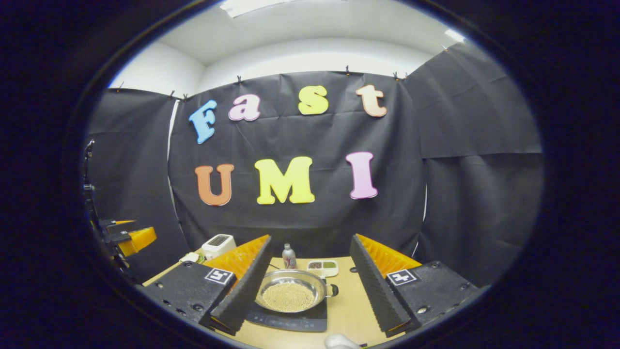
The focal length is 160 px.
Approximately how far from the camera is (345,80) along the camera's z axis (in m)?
0.950

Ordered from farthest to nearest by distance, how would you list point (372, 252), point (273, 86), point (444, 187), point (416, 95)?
point (273, 86), point (416, 95), point (444, 187), point (372, 252)

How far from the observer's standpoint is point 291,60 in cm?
102.3

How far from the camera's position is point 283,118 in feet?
2.992

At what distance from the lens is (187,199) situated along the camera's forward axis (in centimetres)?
84.9

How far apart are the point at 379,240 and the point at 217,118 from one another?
144.7cm

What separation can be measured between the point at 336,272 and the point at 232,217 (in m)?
0.694

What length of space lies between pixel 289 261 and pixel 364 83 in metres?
1.382

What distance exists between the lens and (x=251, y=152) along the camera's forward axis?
88.7cm

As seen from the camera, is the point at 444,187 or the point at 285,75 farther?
the point at 285,75

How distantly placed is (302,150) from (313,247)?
0.649 metres

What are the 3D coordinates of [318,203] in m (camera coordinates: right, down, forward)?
(0.037, 0.159, 0.849)

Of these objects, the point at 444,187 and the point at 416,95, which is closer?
the point at 444,187

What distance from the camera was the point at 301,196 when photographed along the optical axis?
852 millimetres

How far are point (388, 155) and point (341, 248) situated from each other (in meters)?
0.685

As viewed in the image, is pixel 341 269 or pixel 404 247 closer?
pixel 341 269

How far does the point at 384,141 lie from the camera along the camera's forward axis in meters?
0.837

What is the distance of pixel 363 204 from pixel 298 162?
452 millimetres

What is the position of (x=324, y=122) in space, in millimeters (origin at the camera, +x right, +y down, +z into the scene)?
(80, -384, 903)

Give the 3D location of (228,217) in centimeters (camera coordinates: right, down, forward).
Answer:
(-51.9, 27.8, 85.6)

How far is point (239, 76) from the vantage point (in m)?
0.999

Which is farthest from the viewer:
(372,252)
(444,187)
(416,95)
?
(416,95)

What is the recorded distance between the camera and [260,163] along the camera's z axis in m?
0.879
